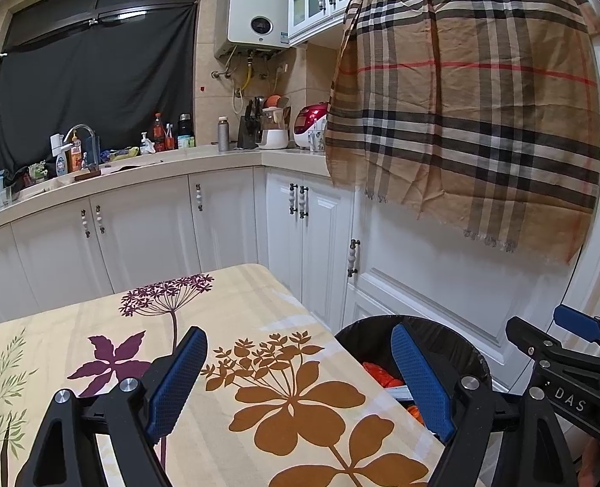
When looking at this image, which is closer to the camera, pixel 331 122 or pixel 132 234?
pixel 331 122

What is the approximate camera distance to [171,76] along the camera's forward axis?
4.113 ft

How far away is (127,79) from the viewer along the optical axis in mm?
1112

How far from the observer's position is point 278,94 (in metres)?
1.522

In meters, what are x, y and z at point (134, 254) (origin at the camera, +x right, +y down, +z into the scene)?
(-0.704, 0.036, 0.970)

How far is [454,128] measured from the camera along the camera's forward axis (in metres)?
0.378

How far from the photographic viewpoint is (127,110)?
118.7cm

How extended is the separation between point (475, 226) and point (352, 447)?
0.402 meters

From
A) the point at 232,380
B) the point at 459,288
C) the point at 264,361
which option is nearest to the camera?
the point at 232,380

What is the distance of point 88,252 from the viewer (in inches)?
33.14

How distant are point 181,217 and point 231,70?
1.030 meters

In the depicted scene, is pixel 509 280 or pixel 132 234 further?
pixel 132 234

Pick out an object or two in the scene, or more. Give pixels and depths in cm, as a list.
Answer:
- floral tablecloth [278, 315]: 34.5 cm

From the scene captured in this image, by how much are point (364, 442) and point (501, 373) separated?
18.05 inches

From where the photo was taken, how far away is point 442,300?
535mm

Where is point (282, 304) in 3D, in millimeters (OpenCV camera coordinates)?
(-25, 86, 367)

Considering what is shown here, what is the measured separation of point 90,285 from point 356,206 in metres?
1.120

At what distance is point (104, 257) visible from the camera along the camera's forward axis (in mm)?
891
